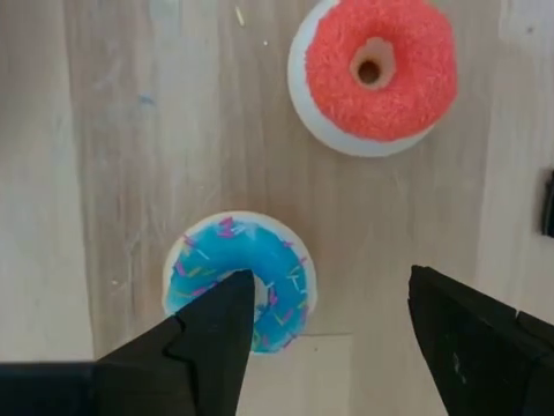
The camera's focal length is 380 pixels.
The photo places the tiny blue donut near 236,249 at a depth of 0.114 m.
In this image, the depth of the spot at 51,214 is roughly 0.127 m.
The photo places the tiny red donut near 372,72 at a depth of 0.109 m.
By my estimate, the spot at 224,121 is 0.125 m from the camera.
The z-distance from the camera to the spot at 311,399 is 0.145 m.
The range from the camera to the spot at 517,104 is 0.130 m.
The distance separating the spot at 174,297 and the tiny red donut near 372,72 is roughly 0.090 m.
